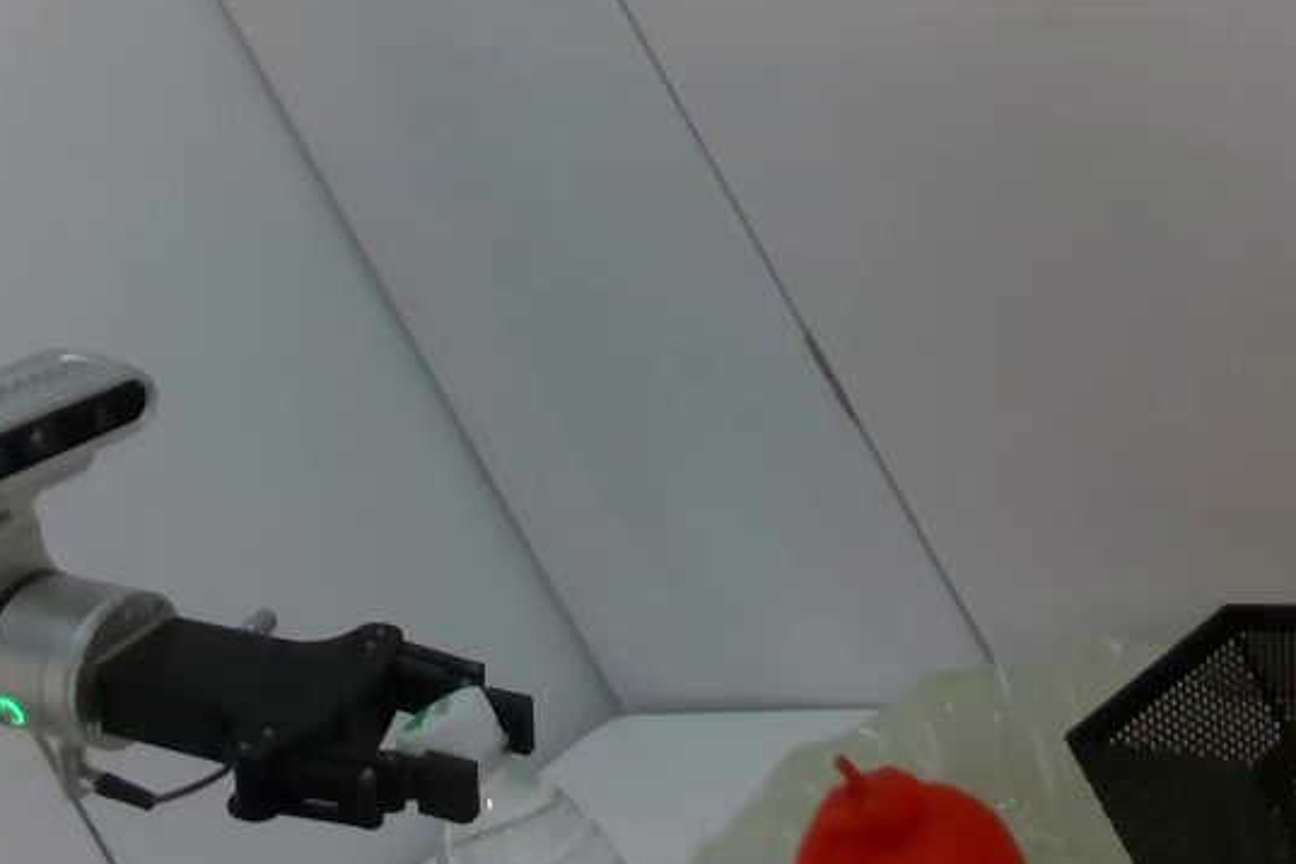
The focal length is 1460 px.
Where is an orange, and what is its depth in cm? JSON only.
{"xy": [908, 848], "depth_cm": 52.5}
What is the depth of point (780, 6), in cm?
63.8
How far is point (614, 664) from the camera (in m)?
1.043
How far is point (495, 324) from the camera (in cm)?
95.4
